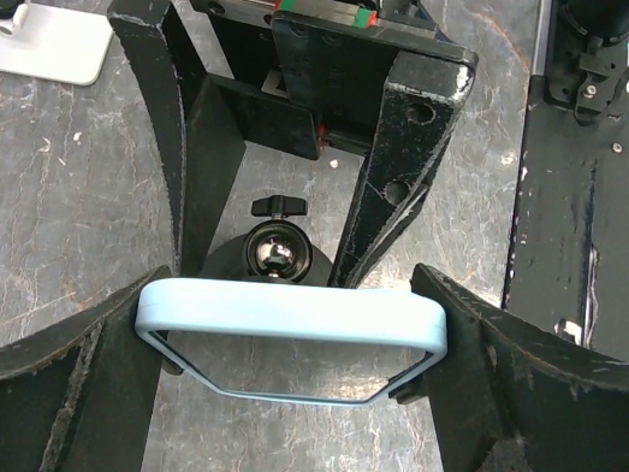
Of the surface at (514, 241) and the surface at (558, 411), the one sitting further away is the surface at (514, 241).
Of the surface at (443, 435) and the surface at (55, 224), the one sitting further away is the surface at (55, 224).
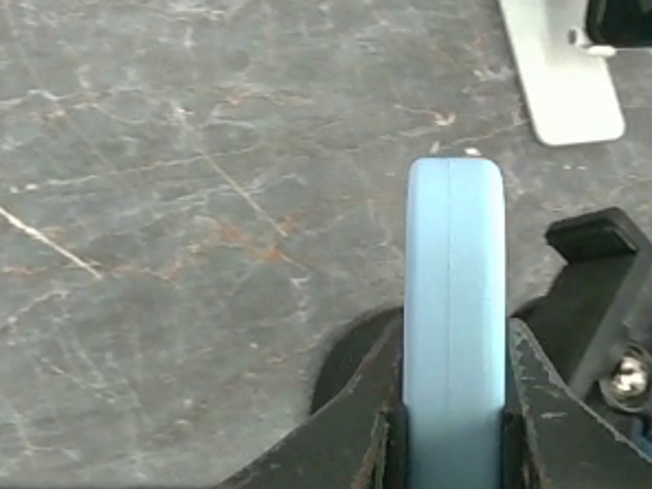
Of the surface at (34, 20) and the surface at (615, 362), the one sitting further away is the surface at (34, 20).
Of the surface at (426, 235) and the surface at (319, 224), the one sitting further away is the surface at (319, 224).
